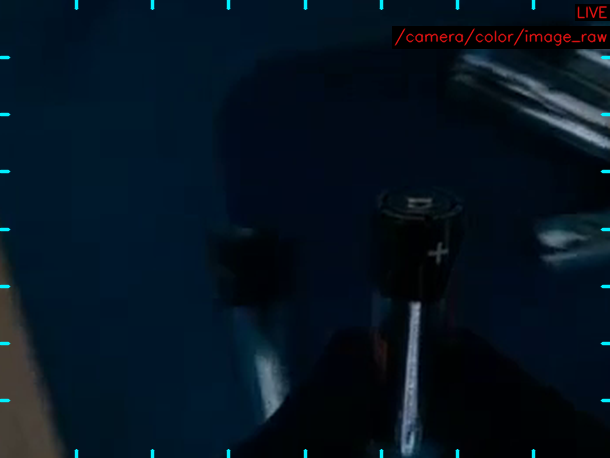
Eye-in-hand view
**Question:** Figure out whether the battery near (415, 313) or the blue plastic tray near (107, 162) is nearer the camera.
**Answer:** battery

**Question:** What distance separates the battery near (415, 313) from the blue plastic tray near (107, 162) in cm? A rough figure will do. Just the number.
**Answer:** 8

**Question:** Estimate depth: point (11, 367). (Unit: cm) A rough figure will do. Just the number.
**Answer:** 14

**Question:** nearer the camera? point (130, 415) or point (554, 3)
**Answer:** point (554, 3)

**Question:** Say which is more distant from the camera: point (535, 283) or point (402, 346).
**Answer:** point (535, 283)

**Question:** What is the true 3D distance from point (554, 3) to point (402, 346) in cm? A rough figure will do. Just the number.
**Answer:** 8

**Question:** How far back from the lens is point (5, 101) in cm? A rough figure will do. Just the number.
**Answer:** 13

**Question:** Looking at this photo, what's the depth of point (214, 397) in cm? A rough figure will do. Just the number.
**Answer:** 14

